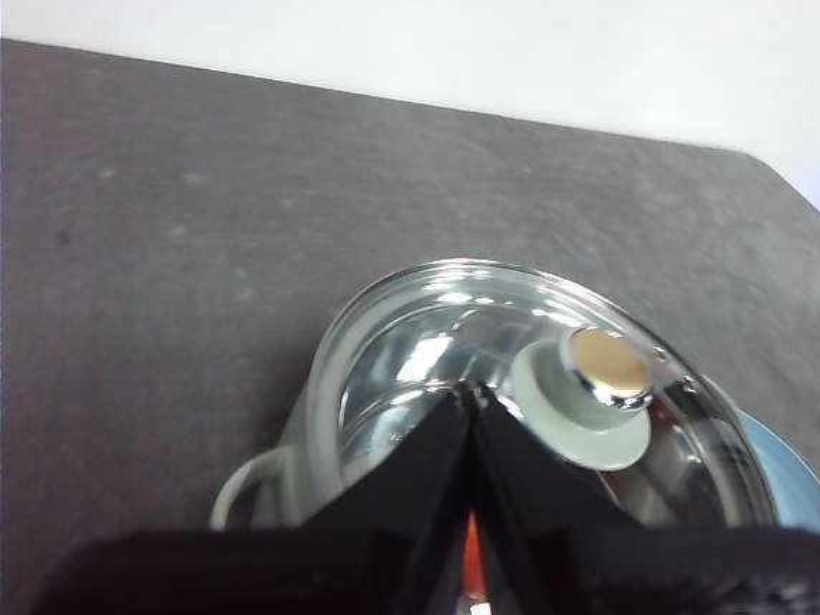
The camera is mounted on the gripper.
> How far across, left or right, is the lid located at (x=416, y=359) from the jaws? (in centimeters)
Left 3.1 cm.
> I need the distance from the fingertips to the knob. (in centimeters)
About 15.6 cm.
